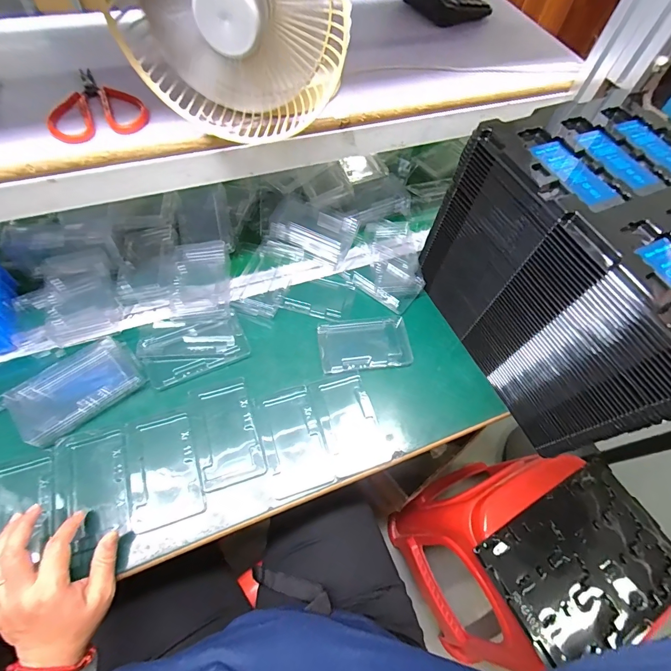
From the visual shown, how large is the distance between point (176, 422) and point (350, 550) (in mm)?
320

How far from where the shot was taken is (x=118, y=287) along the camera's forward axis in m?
0.497

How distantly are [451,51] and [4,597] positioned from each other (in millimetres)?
891

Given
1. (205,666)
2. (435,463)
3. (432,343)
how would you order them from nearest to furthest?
(205,666) → (432,343) → (435,463)

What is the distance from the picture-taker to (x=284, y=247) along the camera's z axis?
0.598 metres

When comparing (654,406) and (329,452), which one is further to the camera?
(329,452)

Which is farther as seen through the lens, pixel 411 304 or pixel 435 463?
pixel 435 463

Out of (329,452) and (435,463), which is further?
(435,463)

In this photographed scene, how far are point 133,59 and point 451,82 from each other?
440 mm

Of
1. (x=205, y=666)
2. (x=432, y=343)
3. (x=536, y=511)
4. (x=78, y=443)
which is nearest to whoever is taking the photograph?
(x=205, y=666)

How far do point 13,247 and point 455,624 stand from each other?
1129 mm

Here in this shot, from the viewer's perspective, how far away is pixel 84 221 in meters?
0.510

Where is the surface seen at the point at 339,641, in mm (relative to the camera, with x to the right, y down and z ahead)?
(3, 218, 262)

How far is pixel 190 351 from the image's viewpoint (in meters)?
0.502

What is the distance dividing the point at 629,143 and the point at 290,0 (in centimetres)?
37.8

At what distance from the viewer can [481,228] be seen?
17.53 inches

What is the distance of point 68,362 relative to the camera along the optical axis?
17.89 inches

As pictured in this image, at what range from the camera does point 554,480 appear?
2.383ft

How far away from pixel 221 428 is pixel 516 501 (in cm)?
57.9

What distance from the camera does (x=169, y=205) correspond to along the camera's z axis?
1.869 ft

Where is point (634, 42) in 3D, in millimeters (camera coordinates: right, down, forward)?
(352, -344, 431)

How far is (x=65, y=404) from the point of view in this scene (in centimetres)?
44.2

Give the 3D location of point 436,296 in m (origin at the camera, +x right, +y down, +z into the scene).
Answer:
(0.161, -0.063, 0.584)
